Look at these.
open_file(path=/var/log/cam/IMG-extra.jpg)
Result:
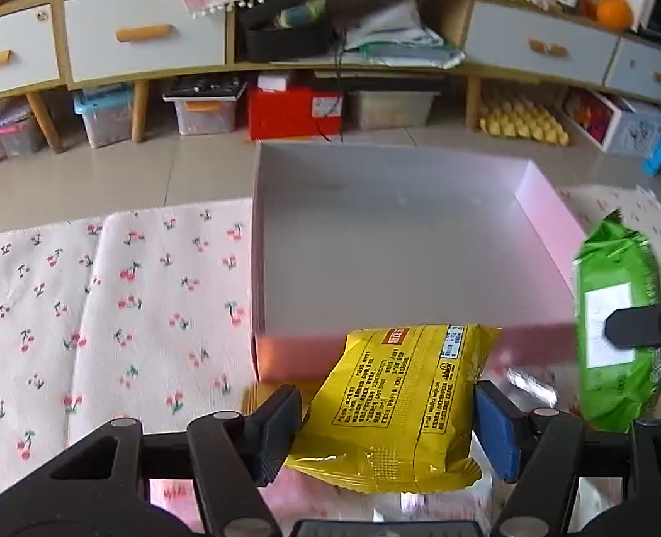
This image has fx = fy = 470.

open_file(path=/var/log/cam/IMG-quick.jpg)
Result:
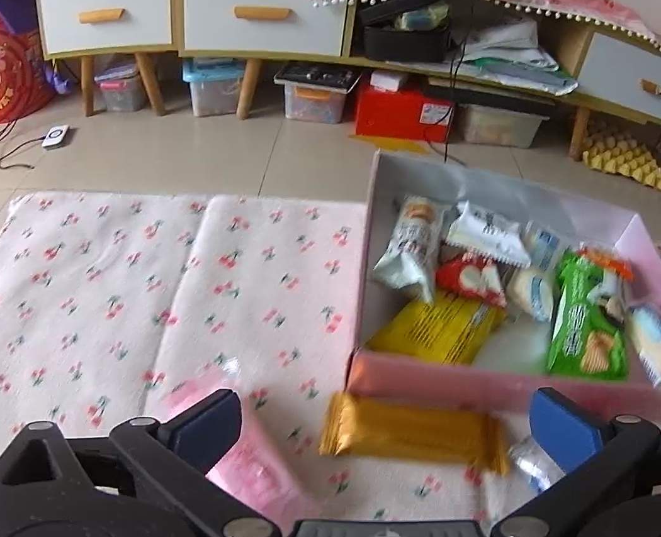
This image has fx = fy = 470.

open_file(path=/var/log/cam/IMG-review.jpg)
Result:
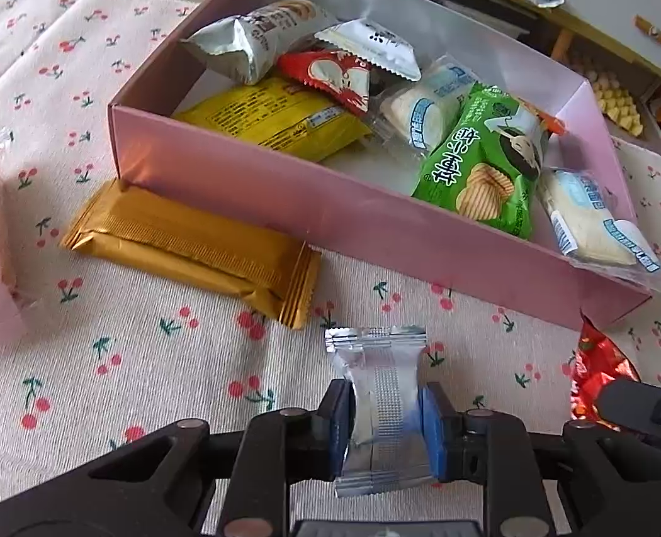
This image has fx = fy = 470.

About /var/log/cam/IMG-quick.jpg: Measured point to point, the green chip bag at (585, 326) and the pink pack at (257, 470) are 21.0 cm apart.
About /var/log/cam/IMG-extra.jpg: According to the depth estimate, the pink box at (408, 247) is 35.3 cm from the camera.
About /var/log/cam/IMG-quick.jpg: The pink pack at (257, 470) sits 20.5 cm from the camera.
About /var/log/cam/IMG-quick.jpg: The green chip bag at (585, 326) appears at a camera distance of 26.0 cm.
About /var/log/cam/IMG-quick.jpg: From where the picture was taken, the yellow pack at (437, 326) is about 27.2 cm away.
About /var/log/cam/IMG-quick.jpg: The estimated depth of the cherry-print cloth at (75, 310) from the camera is 29.0 cm.
